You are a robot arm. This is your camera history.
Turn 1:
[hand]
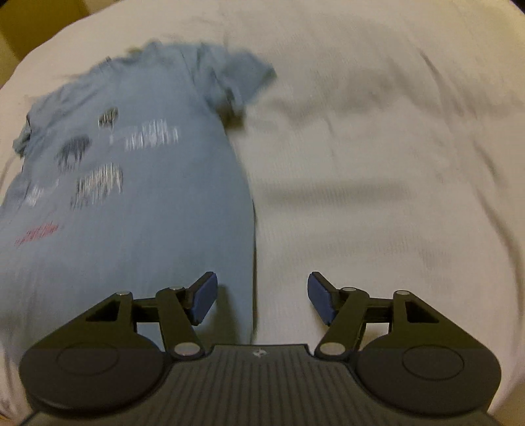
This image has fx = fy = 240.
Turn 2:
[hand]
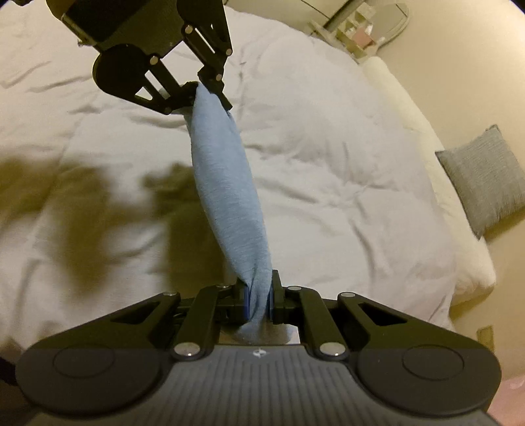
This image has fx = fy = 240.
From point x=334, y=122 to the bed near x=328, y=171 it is 17.3 centimeters.
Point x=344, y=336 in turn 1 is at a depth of 6.3 centimeters.
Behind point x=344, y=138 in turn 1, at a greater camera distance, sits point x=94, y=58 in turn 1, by 14.3 centimeters.
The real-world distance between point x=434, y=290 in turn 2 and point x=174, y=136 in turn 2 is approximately 77.9 centimeters.
